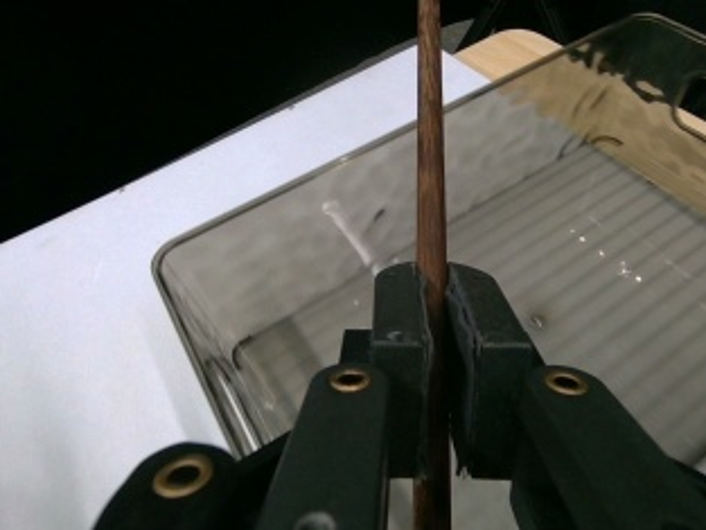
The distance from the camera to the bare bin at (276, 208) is 20 cm.
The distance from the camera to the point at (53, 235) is 30 cm.
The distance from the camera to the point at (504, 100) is 23 cm.
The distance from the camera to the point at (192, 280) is 20 cm.
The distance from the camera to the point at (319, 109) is 34 cm.
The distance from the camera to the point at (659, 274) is 23 cm.
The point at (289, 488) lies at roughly 5 cm from the camera.
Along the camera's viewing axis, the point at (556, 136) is 27 cm out.
